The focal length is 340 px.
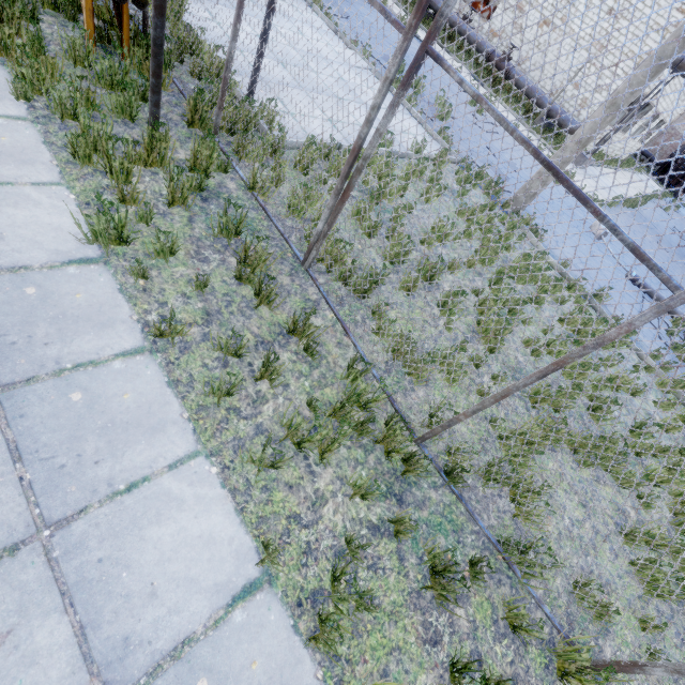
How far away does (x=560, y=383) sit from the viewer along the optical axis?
5621mm

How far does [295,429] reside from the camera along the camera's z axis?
287 cm

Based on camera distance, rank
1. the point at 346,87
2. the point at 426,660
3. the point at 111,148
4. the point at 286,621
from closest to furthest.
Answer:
1. the point at 286,621
2. the point at 426,660
3. the point at 111,148
4. the point at 346,87

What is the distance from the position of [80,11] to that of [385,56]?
33.7ft

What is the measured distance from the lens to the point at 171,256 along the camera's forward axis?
11.4ft

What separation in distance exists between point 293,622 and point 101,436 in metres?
1.85

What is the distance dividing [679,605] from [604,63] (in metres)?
27.4

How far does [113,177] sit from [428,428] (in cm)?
426

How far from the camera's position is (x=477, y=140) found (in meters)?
11.9

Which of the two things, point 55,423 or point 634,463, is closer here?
point 55,423

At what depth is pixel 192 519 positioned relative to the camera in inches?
93.9

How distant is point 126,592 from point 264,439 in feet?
4.15

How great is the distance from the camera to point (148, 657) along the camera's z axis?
6.39ft

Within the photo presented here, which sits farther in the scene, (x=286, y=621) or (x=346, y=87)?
(x=346, y=87)

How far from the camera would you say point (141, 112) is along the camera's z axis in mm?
4496

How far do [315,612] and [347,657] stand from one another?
13.9 inches

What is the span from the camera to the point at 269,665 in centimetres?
216

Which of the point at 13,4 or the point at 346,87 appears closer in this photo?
the point at 13,4

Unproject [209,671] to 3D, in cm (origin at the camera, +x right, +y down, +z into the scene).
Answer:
(-79, 195, 203)

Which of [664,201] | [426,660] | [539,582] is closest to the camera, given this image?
[426,660]

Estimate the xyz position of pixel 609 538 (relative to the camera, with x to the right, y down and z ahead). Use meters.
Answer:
(3.26, 2.40, 4.18)

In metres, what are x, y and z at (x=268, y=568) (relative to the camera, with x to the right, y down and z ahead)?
(-0.53, 1.61, 2.43)

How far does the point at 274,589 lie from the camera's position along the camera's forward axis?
2.38 meters
